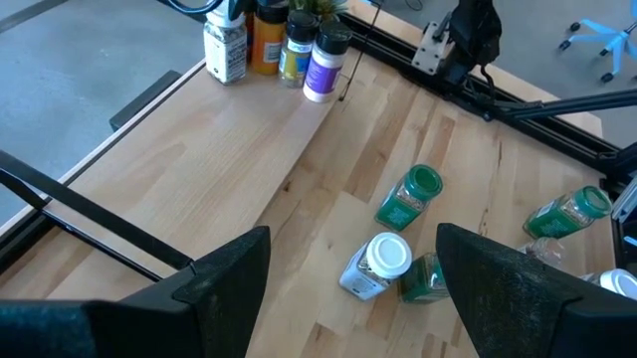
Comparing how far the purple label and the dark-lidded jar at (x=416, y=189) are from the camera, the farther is the purple label.
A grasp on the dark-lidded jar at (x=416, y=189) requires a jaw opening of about 4.5 centimeters.
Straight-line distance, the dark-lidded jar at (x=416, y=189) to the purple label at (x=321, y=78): 20.6 centimeters.
